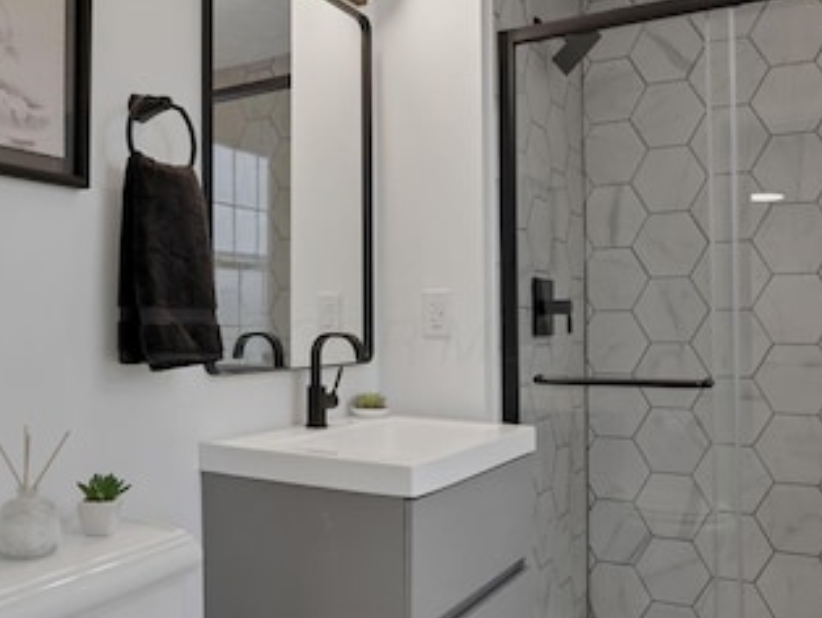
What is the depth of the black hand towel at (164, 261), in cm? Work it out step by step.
Endpoints: (171, 163), (169, 368)
True span ≈ 37.7 cm
Apparent span = sqrt((171 - 169)^2 + (368 - 163)^2) = 205 px
Focal length ≈ 790 px
Distance = focal length * true span / apparent span = 790 * 37.7 / 205 = 145.3 cm
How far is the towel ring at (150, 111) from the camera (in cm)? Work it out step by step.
Endpoints: (129, 96), (194, 166)
True span ≈ 17.8 cm
Apparent span = sqrt((194 - 129)^2 + (166 - 96)^2) = 96 px
Distance = focal length * true span / apparent span = 790 * 17.8 / 96 = 146.5 cm
